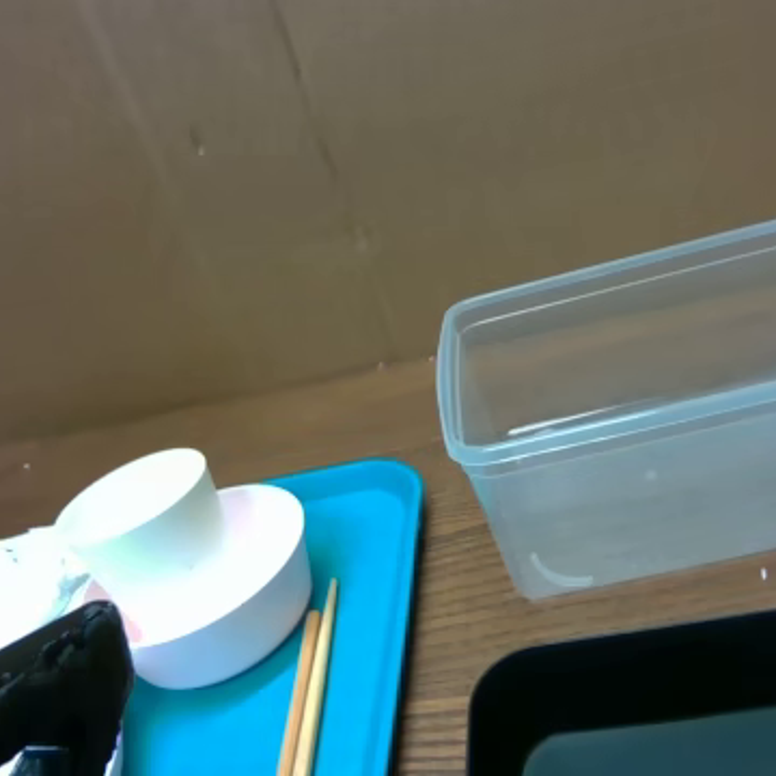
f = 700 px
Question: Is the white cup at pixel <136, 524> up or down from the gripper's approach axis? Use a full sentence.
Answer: In gripper coordinates, pointing straight at the white cup at pixel <136, 524> requires the gripper to move down.

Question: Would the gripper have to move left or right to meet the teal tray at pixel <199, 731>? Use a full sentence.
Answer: Relative to the gripper, the teal tray is on the left.

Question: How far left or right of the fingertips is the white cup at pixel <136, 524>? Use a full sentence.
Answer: The left-right offset of the white cup at pixel <136, 524> with respect to the end effector is 151 mm to the left.

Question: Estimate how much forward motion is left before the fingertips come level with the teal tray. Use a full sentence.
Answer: Counting only the direction the gripper points, the teal tray is ahead of the jaw tips by 156 mm.

